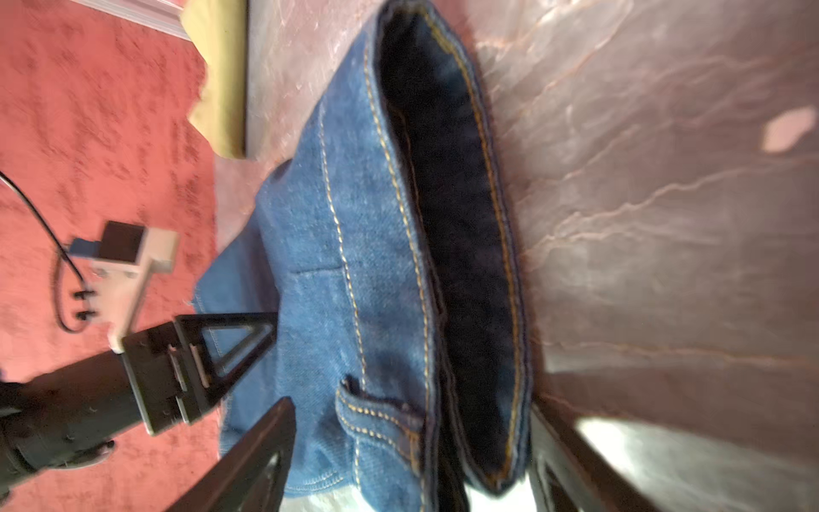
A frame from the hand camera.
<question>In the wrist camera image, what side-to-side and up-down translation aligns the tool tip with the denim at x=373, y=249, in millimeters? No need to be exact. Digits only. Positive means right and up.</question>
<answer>-11, 44</answer>
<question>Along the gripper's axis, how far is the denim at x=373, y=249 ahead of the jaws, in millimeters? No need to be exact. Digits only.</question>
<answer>26</answer>
